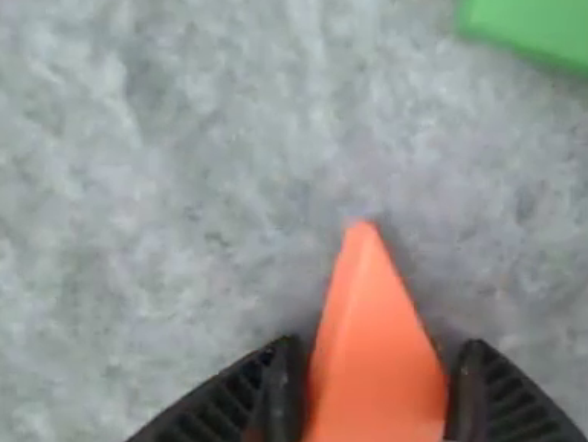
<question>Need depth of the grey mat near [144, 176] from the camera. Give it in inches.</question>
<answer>about 4.4 inches</answer>
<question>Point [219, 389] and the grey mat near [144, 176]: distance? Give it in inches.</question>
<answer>about 1.4 inches</answer>
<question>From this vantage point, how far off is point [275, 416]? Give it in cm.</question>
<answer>about 11.0 centimetres</answer>
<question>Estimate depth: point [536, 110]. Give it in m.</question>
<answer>about 0.118 metres</answer>
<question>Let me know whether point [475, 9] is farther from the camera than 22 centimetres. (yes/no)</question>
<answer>no</answer>
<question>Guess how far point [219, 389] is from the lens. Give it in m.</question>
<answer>about 0.107 metres</answer>
